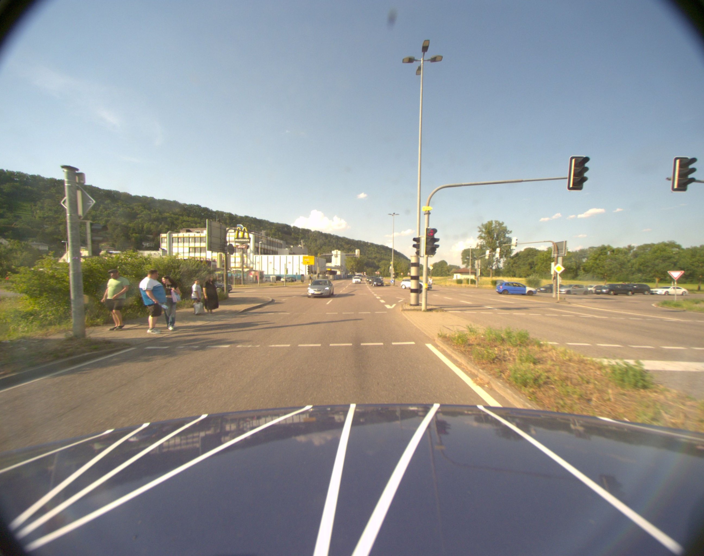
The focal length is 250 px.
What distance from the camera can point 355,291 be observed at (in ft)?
92.6

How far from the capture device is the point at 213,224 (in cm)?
1783

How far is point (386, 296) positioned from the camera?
65.8ft

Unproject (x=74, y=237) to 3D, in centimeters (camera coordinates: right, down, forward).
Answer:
(-651, -100, 577)

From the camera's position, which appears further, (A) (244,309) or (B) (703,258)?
(B) (703,258)

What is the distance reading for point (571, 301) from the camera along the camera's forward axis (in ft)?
67.5

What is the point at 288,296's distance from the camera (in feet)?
74.6

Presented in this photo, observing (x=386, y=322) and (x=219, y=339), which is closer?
(x=219, y=339)

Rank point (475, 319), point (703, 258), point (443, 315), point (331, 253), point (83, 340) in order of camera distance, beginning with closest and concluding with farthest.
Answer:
point (83, 340)
point (475, 319)
point (443, 315)
point (331, 253)
point (703, 258)

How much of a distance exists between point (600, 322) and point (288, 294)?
22.4m

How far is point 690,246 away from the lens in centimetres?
5112

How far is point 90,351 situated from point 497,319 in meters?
12.2

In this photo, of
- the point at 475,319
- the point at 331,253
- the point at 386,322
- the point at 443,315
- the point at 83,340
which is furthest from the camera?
the point at 331,253

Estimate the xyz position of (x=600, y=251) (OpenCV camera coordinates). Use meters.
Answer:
(48.95, -5.73, 49.01)

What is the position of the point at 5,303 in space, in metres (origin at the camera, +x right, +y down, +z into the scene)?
(-29.45, 1.95, 20.90)

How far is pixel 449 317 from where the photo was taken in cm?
968

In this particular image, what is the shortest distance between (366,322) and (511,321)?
5554 millimetres

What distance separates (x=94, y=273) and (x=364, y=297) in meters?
15.1

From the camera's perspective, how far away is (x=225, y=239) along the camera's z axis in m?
18.9

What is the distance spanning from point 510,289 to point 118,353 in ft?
102

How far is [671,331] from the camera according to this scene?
27.7ft

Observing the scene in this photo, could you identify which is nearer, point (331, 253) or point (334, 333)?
point (334, 333)

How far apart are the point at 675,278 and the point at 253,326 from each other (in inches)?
1344
